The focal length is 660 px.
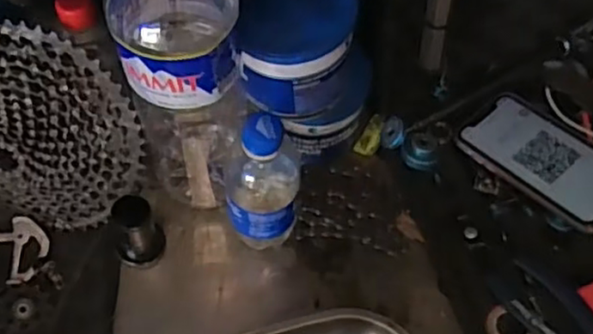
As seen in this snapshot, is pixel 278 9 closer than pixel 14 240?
Yes

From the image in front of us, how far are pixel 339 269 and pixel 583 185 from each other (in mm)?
222

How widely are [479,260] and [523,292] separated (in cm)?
4.2

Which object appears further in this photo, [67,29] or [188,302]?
[188,302]

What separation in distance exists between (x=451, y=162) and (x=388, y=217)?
77 millimetres

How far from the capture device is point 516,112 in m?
0.62

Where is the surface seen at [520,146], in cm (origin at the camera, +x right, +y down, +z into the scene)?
(20.1, -1.8, 59.4)

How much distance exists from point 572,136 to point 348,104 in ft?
0.67

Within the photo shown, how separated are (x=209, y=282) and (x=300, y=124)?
16.5cm

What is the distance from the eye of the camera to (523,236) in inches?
22.66

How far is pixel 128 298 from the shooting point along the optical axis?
57.9 centimetres

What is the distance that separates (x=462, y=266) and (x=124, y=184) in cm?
29.7

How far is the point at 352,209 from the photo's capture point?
618mm

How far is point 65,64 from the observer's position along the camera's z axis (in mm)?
513

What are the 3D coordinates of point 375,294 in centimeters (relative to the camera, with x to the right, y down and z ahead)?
(7.1, 11.5, 58.8)

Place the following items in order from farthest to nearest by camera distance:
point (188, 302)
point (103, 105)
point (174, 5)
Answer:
point (188, 302), point (103, 105), point (174, 5)

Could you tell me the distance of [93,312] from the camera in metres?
0.57

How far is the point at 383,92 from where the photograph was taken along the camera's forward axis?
1.984 feet

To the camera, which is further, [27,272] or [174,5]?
[27,272]

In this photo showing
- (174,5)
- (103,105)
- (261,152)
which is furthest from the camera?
(103,105)

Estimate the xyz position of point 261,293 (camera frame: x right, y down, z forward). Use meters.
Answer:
(-0.032, 0.114, 0.591)

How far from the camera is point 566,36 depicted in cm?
62.3

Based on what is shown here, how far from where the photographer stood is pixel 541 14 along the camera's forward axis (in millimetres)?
624
